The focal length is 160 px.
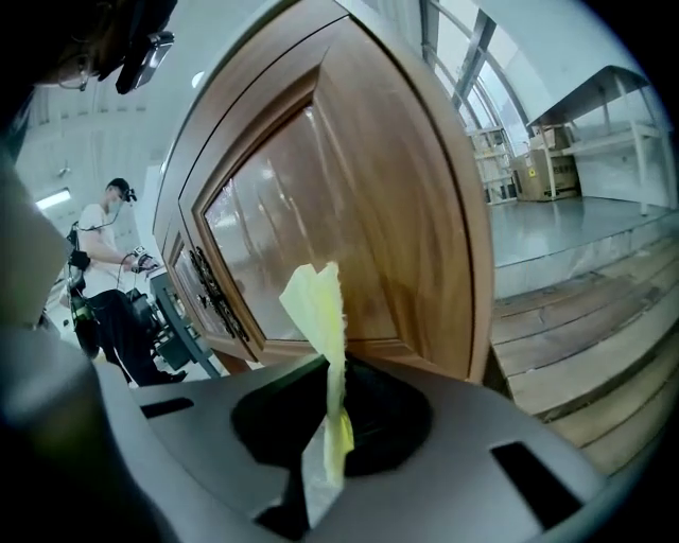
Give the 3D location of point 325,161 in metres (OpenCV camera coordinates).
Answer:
(-0.008, -0.065, 0.082)

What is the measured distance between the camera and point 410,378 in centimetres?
6.8

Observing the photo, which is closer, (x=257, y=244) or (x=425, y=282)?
(x=425, y=282)

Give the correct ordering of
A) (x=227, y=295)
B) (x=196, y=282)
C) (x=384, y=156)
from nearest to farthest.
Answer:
(x=384, y=156)
(x=227, y=295)
(x=196, y=282)

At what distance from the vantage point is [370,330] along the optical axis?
114 millimetres

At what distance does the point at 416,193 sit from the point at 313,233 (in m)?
0.066

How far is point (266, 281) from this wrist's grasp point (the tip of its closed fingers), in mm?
84

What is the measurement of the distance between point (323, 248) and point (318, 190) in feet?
0.122

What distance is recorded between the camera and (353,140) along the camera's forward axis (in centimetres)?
6.9

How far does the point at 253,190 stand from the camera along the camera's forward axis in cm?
11.0

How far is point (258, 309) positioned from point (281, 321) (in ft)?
0.112

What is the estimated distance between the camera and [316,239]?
105 mm

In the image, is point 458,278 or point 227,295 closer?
point 458,278

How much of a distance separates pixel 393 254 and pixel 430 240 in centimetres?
2.1

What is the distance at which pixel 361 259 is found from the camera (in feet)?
0.318

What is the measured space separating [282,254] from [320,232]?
4.0cm

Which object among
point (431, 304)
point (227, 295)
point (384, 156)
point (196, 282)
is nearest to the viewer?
point (384, 156)

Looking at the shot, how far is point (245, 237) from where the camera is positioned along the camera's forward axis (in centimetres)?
13.3

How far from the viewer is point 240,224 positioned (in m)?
0.130

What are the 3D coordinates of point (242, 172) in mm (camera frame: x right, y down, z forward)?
(-79, -84, 107)

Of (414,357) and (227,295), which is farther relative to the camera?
(227,295)

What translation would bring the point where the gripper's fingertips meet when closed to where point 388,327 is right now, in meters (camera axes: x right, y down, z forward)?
(0.042, -0.016, 0.000)

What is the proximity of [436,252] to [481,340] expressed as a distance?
0.232ft

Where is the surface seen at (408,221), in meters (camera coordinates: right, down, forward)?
(0.036, -0.027, 0.076)

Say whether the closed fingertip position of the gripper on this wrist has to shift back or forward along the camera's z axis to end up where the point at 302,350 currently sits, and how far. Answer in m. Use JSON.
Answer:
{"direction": "forward", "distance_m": 0.053}

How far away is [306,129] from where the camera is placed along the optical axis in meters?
0.077

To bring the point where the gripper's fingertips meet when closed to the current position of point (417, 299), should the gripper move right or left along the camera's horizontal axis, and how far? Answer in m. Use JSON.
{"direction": "right", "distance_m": 0.055}
